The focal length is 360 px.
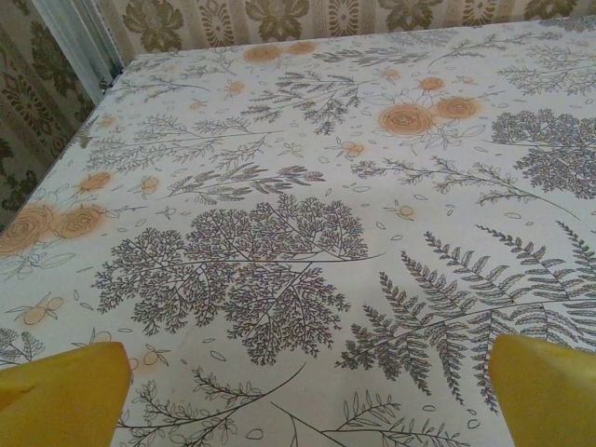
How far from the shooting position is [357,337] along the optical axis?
170 millimetres

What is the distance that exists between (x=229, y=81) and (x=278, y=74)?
1.87 inches

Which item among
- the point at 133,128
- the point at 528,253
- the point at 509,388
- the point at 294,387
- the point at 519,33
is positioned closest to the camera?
the point at 509,388

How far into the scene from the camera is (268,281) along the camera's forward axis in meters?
0.195

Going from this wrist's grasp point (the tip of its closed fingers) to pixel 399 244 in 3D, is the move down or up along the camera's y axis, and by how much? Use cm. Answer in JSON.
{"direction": "up", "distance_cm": 2.3}

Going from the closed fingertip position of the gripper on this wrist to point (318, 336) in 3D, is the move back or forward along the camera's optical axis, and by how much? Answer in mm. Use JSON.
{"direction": "forward", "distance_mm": 79}

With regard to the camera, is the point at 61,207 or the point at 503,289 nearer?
the point at 503,289

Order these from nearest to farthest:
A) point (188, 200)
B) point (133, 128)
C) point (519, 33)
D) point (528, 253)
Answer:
point (528, 253)
point (188, 200)
point (133, 128)
point (519, 33)

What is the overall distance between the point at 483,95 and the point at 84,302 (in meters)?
0.314

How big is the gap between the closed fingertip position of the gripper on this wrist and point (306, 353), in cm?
7.8

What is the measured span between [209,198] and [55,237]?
0.103m

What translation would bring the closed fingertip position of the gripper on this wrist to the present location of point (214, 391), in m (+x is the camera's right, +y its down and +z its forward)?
(-0.040, 0.040, 0.067)

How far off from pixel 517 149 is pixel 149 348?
25.4 centimetres

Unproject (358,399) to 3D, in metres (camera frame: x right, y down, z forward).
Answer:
(0.024, 0.074, 0.152)

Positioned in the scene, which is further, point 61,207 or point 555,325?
point 61,207

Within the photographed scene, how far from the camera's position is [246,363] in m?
0.168

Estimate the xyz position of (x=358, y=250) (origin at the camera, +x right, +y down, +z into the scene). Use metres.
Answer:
(0.032, 0.014, 0.202)

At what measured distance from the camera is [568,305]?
168 millimetres

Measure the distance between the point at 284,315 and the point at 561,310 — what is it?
0.130 meters

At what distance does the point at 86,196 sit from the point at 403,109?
0.246m

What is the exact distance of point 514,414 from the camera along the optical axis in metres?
0.084

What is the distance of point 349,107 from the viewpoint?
293mm

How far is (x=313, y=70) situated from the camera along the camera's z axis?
1.117 feet

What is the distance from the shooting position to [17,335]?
0.625 ft

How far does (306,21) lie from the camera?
397mm

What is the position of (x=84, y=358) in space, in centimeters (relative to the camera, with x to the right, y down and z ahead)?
(-4.8, 3.0, 8.0)

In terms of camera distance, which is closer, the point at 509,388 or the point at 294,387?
the point at 509,388
